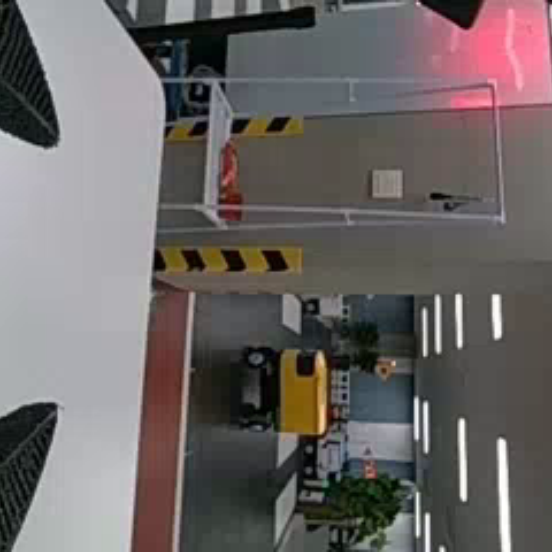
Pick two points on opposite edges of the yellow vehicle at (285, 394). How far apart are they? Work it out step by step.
True size ≈ 72.1 cm
Edge pixels: (283, 431), (288, 351)
Size in pixels = √((288 − 283)² + (431 − 351)²) = 80 px
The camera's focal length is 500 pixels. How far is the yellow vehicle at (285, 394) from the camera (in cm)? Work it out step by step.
Distance from the camera = focal length × true size ÷ size in pixels = 500 × 72.1 ÷ 80 = 450.6 cm
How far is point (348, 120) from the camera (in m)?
2.26
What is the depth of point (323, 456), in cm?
933.5
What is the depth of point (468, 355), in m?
7.91
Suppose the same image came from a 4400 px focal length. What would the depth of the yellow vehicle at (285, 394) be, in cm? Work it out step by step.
Distance from the camera = focal length × true size ÷ size in pixels = 4400 × 72.1 ÷ 80 = 3965.5 cm
